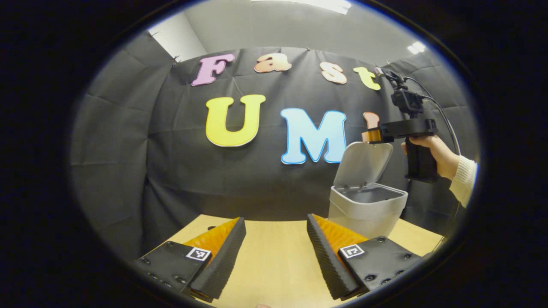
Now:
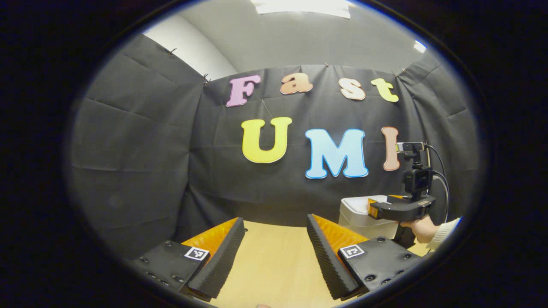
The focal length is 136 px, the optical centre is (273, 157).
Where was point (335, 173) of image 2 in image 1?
[315, 158]
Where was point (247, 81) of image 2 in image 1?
[219, 60]
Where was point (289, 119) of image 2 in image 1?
[262, 97]
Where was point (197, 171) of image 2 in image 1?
[157, 160]
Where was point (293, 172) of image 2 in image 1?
[266, 157]
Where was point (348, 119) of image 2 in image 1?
[328, 101]
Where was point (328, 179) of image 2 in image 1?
[307, 165]
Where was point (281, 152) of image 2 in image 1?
[251, 133]
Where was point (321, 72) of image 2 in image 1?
[302, 55]
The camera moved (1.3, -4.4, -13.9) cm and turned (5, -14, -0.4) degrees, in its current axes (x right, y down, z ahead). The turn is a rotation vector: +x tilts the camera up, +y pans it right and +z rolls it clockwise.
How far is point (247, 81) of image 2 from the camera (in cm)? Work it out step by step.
Match in image 1: (219, 60)
Lens distortion: too large to triangulate
Depth ≈ 109.2 cm
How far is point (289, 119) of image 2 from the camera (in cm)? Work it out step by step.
Match in image 1: (262, 97)
Lens distortion: too large to triangulate
Depth ≈ 92.2 cm
